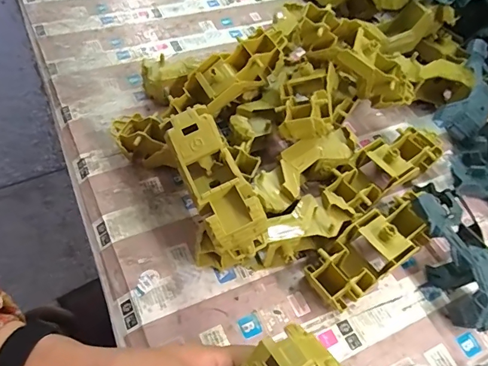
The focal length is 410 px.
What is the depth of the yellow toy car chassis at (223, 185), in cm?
40.3
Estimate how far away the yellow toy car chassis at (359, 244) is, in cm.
42.3
